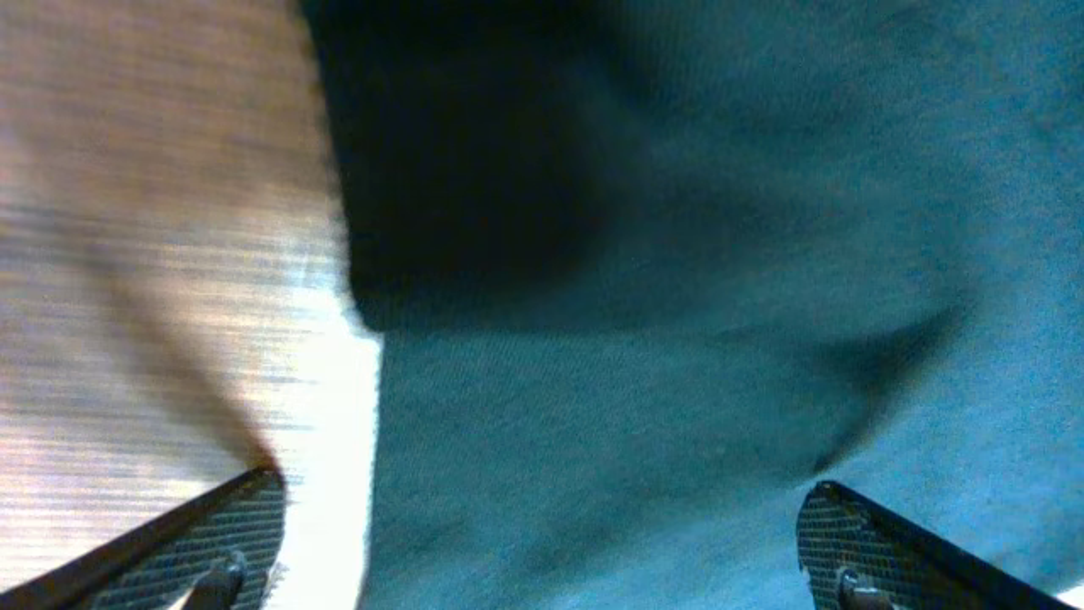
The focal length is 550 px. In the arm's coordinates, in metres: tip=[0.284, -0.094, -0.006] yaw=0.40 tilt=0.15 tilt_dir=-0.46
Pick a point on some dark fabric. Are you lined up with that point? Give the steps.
Dark fabric: pixel (713, 209)
Going straight down, the gripper lands at: (535, 472)
Offset right in the picture ≈ 0.026 m
Offset up in the picture ≈ 0.049 m
Picture right, in the arm's axes = (cos(yaw), sin(yaw)) = (cos(0.40), sin(0.40)) = (0.921, 0.389)
Picture up, in the arm's axes = (-sin(yaw), cos(yaw)) = (-0.389, 0.921)
Move = offset right × picture right + offset up × picture up = 0.026 × (0.921, 0.389) + 0.049 × (-0.389, 0.921) = (0.005, 0.055) m
Target = tip + move = (0.284, -0.094) + (0.005, 0.055) = (0.289, -0.039) m
Distance to move = √(0.005² + 0.055²) = 0.055 m
Lined up (within 0.02 m)? 0.055 ≥ 0.02, so no
